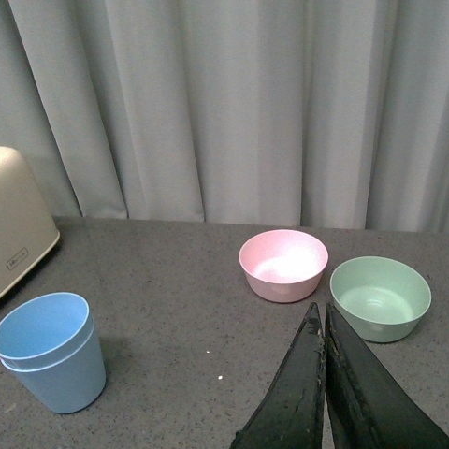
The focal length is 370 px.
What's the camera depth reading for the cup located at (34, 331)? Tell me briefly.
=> Relative to the camera, the cup located at (34, 331) sits at a depth of 0.356 metres.
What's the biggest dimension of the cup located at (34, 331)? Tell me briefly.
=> The estimated length of the cup located at (34, 331) is 0.114 metres.
